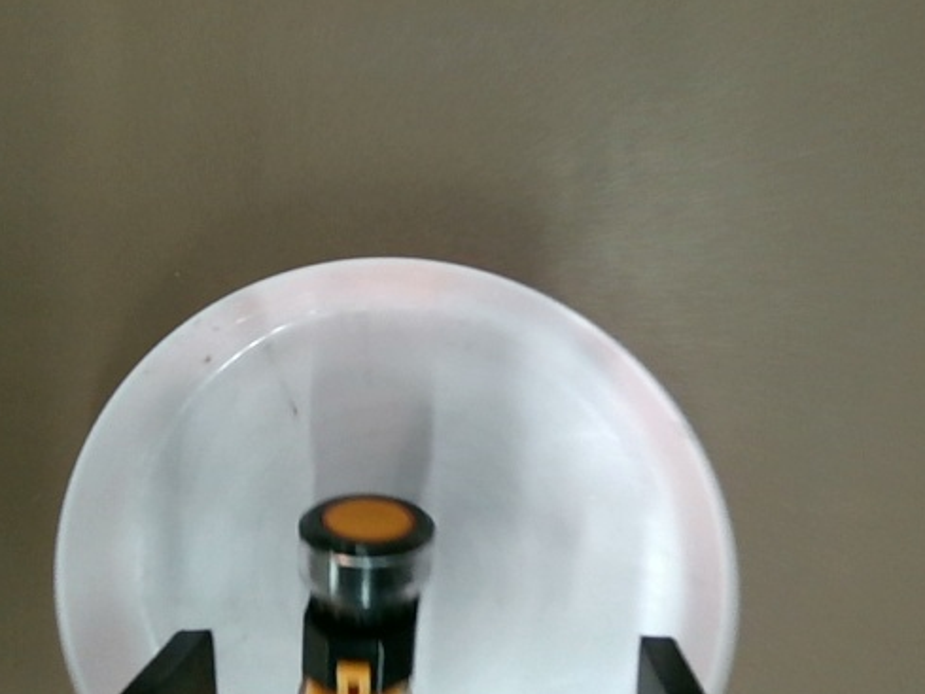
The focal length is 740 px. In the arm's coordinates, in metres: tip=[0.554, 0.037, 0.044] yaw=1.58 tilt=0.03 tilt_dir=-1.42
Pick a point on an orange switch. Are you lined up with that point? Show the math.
Orange switch: at (366, 636)
Going straight down, the gripper lands at: (447, 576)
Offset right in the picture ~ -0.018 m
Offset up in the picture ~ -0.001 m
Picture right, in the arm's axes = (cos(yaw), sin(yaw)) = (cos(1.58), sin(1.58)) = (-0.009, 1.000)
Picture up, in the arm's axes = (-sin(yaw), cos(yaw)) = (-1.000, -0.009)
Move = offset right * picture right + offset up * picture up = -0.018 * (-0.009, 1.000) + (-0.001) * (-1.000, -0.009) = (0.001, -0.018) m
Target = tip + move = (0.554, 0.037) + (0.001, -0.018) = (0.555, 0.019) m
Distance to move = sqrt(0.001**2 + (-0.018)**2) = 0.018 m
Lined up (within 0.02 m)? 0.018 < 0.02, so yes
